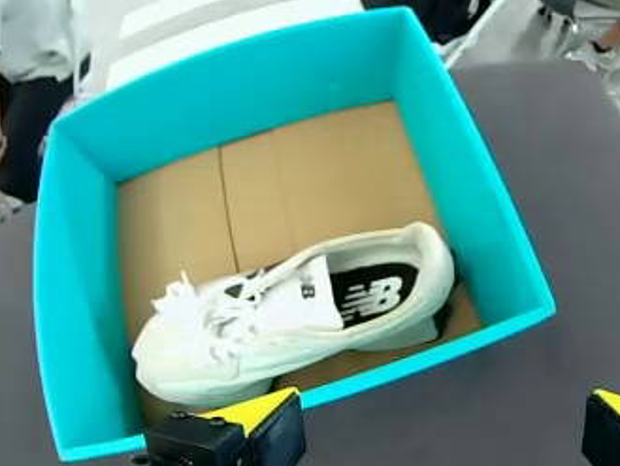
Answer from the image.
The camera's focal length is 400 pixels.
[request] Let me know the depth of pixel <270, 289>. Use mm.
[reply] ~287 mm
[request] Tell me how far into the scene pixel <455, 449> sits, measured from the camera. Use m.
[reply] ~0.302 m
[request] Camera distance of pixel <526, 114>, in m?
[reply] ~0.425 m
